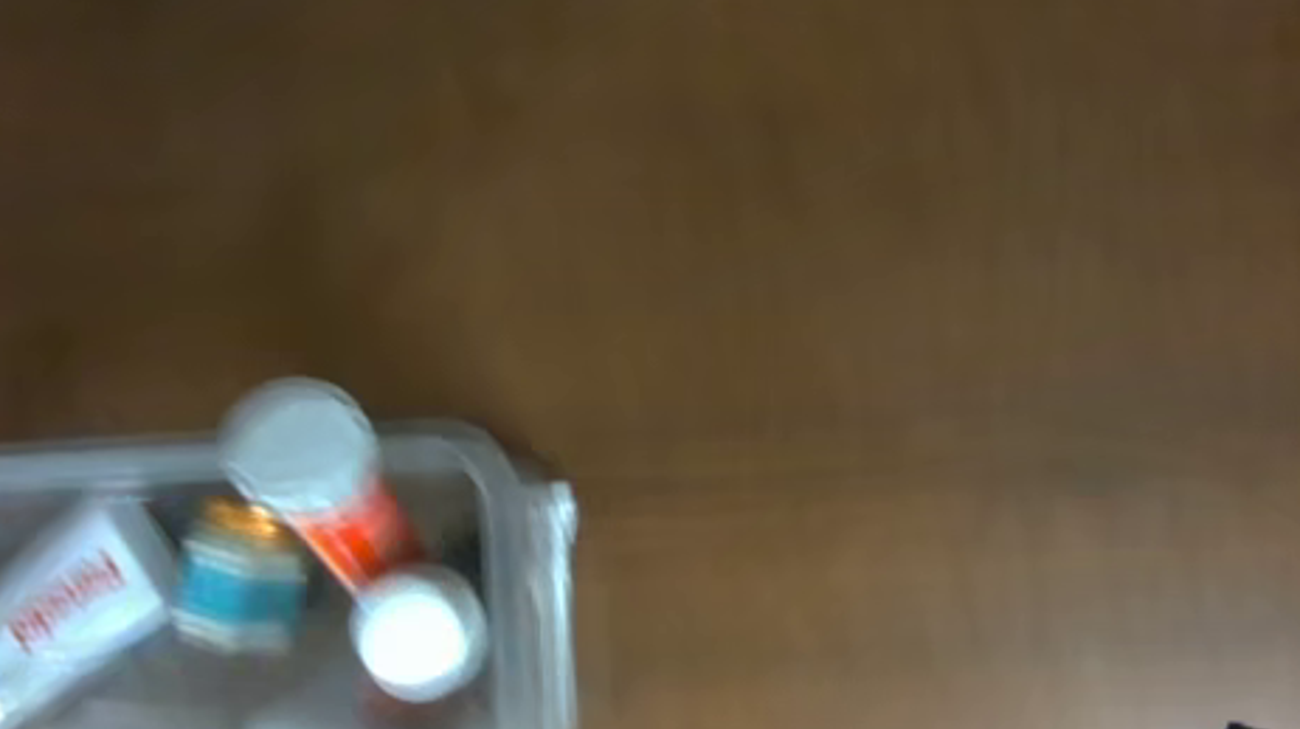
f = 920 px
Q1. Which border of the image, right or left, is nearer to the white bottle cap at (420, 617)?
(a) right (b) left
A1. b

Q2. Which side of the white bottle cap at (420, 617) would you tap to send it toward the middle of the picture, right or left?
(a) right (b) left
A2. b

